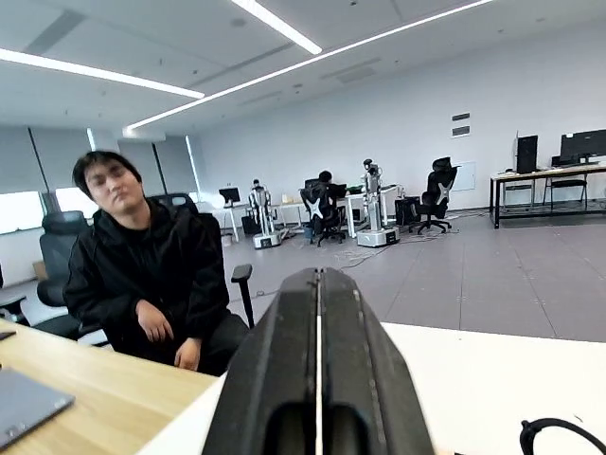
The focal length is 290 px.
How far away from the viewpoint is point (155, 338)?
915 mm

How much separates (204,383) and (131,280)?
62.5cm

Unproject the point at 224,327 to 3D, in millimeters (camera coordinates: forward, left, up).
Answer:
(1029, 316, -275)

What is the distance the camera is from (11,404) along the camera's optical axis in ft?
1.517

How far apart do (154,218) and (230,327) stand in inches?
17.92

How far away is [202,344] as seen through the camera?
99.7 centimetres

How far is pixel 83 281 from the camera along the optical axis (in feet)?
3.000

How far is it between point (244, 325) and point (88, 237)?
1.920 feet

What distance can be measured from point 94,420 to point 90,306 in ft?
2.056

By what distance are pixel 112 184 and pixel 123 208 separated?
0.076 m

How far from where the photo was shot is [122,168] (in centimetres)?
90.9

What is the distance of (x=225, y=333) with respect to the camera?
3.334 ft

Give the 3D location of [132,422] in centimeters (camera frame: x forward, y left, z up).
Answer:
(41.2, 26.0, -24.6)

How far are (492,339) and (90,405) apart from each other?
2.140 feet

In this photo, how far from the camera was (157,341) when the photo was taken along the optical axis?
0.935m

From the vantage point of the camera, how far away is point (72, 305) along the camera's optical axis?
35.77 inches

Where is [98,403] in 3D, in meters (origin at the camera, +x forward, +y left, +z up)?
(0.460, 0.346, -0.244)

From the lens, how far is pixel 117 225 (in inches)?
36.48

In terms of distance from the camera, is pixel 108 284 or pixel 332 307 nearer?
pixel 332 307
